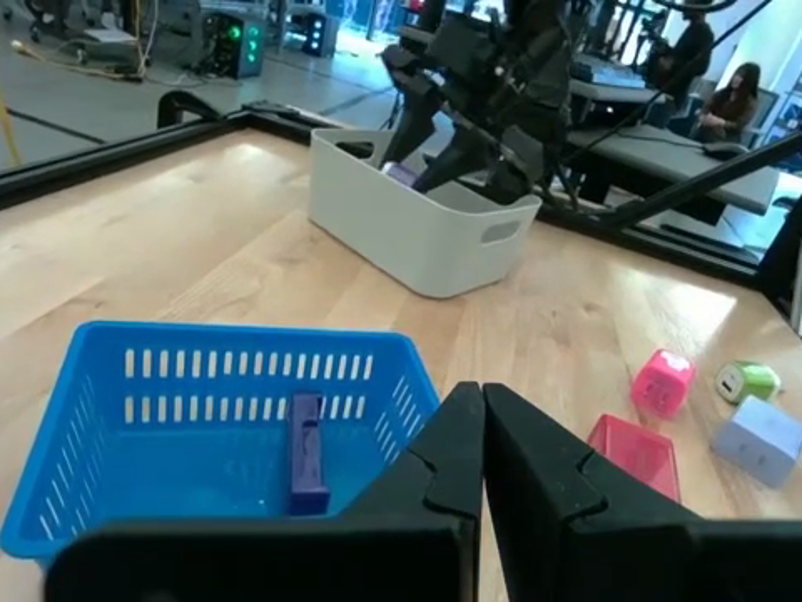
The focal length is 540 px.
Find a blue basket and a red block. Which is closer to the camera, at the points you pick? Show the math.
Blue basket: at (162, 432), depth ≈ 26.3 cm
Red block: at (627, 443), depth ≈ 31.3 cm
Depths: 26.3 < 31.3
Answer: blue basket
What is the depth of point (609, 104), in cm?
109.2
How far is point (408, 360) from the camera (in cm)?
27.8
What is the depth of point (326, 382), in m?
0.284
